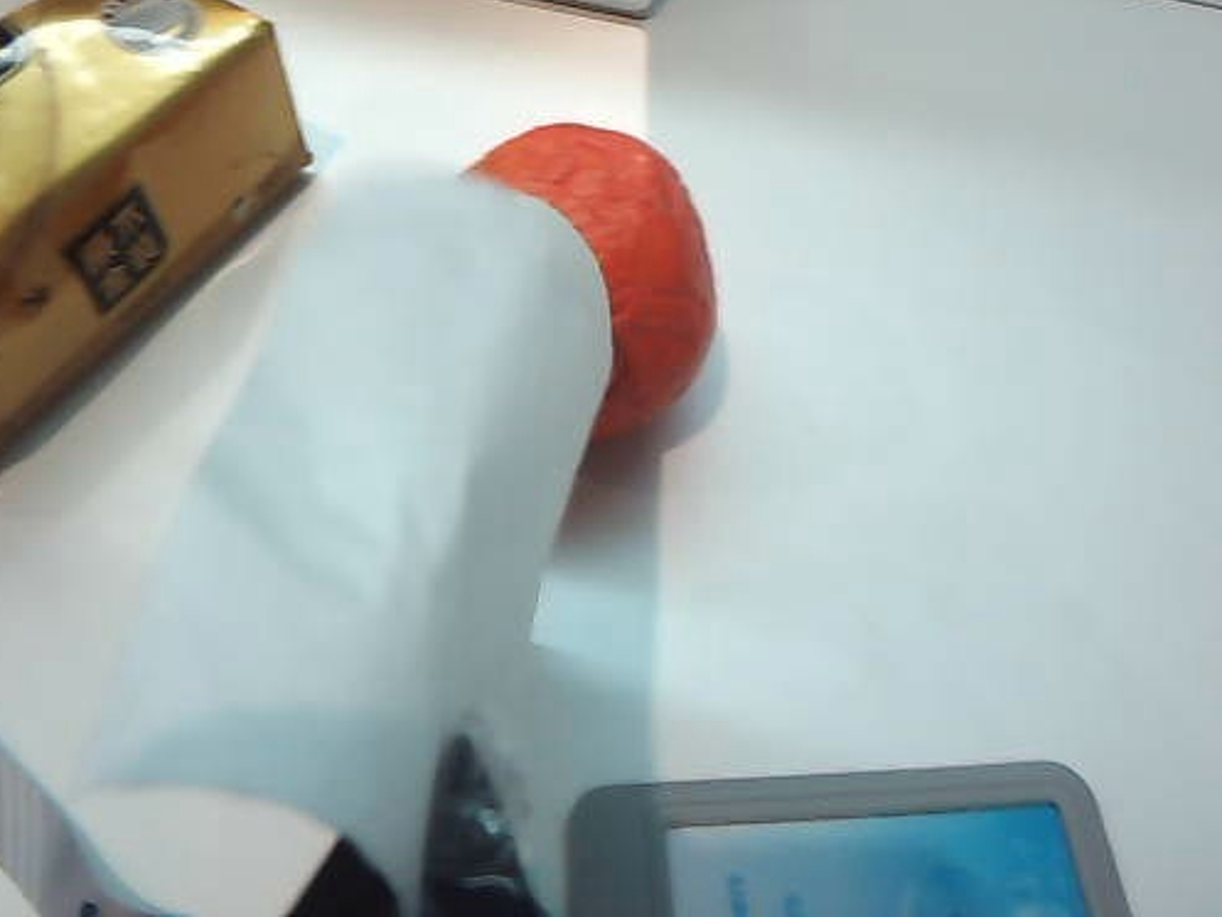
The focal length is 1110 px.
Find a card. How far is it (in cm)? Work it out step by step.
Pixel: (854, 856)
Edges: (566, 839), (1107, 839)
Size in pixels = 1107 - 566 = 541 px
Real size: about 10.9 cm
Depth = focal length * real size / size in pixels = 1110 * 10.9 / 541 = 22.4 cm
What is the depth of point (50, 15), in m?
0.278
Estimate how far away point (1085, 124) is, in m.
0.349
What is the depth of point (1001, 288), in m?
0.311
